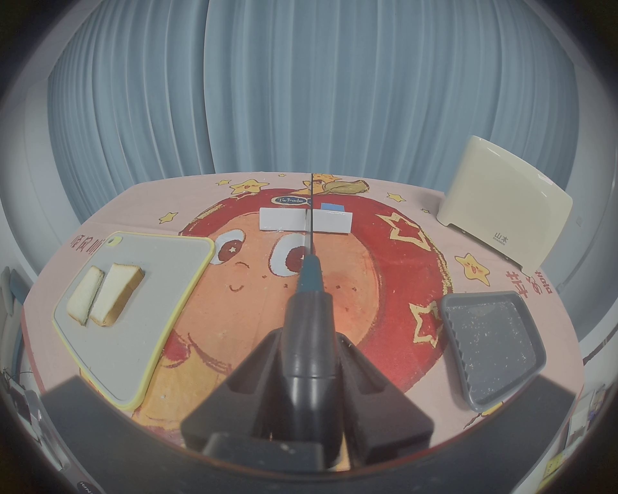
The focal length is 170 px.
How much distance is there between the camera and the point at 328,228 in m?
0.208

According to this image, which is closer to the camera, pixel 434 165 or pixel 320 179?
pixel 320 179

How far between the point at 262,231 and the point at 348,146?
778 millimetres

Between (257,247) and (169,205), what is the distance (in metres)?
0.258

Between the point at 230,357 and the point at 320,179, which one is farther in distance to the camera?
the point at 320,179

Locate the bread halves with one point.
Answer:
(103, 294)

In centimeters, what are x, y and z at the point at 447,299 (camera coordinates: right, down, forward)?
(12.9, 4.9, 12.4)

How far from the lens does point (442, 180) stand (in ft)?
2.649

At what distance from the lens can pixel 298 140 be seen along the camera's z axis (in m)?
0.751

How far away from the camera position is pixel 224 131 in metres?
0.694

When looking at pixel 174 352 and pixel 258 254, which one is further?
pixel 258 254

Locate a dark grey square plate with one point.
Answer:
(492, 344)

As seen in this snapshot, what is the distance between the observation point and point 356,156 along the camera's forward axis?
78.5 cm

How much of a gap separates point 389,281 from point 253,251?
15.0 centimetres

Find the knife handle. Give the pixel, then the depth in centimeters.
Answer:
[309,321], 6.7 centimeters

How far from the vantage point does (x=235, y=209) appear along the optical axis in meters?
0.255

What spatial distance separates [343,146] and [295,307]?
0.889 metres

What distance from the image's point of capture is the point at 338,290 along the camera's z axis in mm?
148

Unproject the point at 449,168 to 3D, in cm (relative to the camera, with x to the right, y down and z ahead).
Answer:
(82.8, -47.0, 74.9)

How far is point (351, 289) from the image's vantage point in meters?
0.150

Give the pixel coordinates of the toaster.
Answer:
(505, 203)
